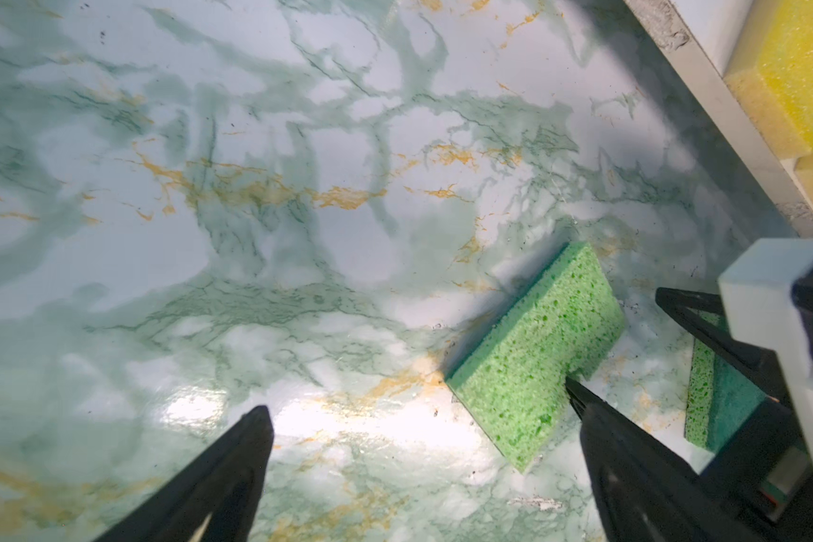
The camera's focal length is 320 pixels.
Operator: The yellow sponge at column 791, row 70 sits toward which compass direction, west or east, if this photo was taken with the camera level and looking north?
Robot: east
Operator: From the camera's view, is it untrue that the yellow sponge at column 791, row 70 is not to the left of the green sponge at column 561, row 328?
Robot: no
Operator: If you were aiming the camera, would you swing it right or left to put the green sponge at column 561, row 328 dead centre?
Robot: right
